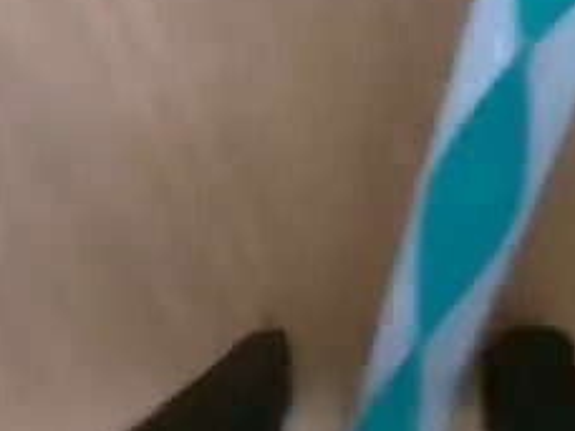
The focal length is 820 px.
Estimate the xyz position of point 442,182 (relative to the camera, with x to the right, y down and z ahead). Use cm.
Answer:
(1.9, -0.4, 9.9)

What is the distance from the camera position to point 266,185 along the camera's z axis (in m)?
0.100

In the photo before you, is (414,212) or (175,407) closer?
(175,407)

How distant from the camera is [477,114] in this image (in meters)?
0.096

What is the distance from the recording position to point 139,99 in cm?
9.8

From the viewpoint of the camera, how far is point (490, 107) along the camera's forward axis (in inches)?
3.76

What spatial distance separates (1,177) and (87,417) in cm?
3.4

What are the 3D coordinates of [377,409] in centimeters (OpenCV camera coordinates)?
(1.2, 2.6, 10.7)

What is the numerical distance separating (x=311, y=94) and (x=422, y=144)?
15 mm

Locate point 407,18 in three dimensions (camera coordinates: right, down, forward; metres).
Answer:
(0.014, -0.023, 0.094)

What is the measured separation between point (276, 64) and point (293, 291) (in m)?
0.028

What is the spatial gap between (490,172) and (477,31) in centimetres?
1.7

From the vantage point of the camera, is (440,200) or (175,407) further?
(440,200)

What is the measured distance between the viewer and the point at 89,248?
0.103 m

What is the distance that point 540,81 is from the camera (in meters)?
0.094

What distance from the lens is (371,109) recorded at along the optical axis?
97mm

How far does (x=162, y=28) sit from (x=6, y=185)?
27 mm

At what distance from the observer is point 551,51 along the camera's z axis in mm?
93

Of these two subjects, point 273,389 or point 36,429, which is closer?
point 273,389

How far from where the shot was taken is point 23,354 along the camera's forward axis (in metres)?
0.107
